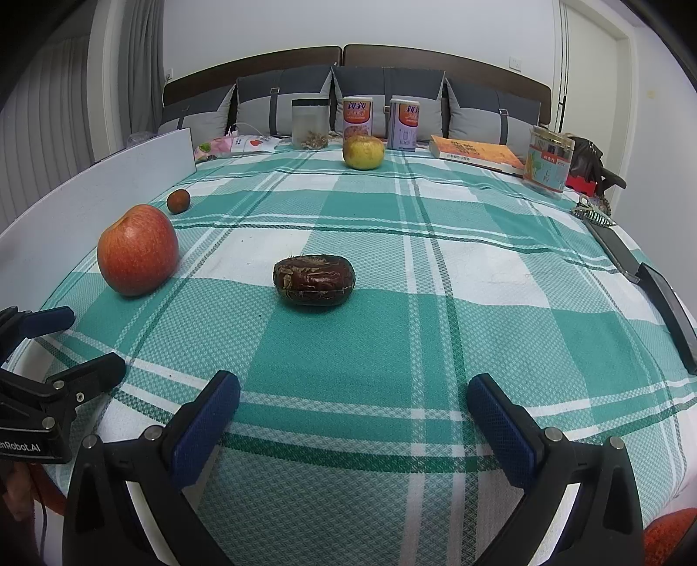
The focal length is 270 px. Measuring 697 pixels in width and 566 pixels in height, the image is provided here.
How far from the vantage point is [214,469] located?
7.6 cm

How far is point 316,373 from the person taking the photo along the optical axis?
0.114m

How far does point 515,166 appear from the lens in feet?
1.446

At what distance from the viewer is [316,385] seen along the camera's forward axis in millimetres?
109

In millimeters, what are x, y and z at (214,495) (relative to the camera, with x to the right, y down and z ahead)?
(-50, 71, 68)

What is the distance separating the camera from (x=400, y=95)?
101.5cm

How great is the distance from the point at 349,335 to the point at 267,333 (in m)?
0.041

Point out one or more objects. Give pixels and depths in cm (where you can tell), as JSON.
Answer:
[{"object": "clear jar", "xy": [309, 124]}, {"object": "orange book", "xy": [477, 155], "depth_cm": 45.7}, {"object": "printed tub", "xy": [548, 162], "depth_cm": 33.4}, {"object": "dark wrinkled date", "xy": [314, 279], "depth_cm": 13.0}]

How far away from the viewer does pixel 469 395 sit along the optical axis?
0.100 metres

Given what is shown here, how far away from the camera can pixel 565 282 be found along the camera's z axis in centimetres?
16.9

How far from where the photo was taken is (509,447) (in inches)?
2.55

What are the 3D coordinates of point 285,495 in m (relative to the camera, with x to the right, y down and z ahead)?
(-0.023, 0.068, 0.073)

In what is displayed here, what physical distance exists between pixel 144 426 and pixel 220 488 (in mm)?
49

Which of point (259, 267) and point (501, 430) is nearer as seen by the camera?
point (501, 430)

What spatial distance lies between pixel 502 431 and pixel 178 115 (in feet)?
6.191

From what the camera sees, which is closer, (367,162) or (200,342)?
(200,342)

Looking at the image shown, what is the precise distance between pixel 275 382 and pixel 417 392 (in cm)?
6.2

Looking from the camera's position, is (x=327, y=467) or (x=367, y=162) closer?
(x=327, y=467)
